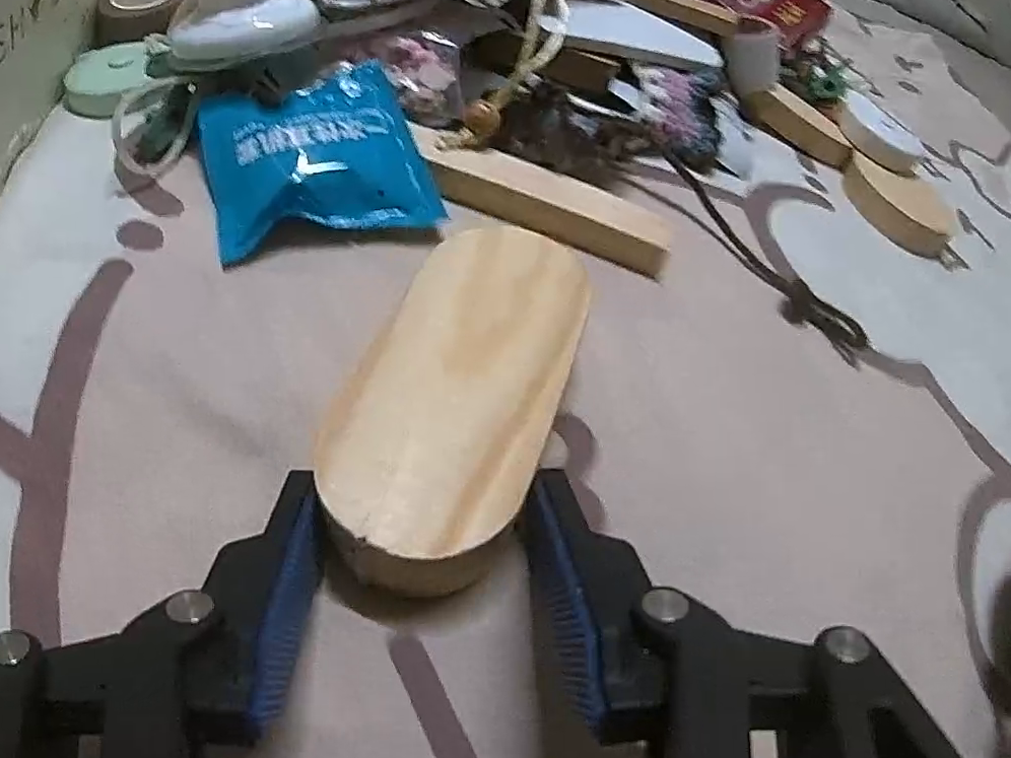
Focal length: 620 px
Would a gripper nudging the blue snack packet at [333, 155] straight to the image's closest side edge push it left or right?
left

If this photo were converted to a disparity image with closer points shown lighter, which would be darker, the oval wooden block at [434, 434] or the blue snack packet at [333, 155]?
the blue snack packet

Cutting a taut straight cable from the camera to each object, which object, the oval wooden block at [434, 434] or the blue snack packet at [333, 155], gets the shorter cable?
the oval wooden block

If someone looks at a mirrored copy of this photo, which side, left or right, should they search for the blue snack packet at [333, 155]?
right

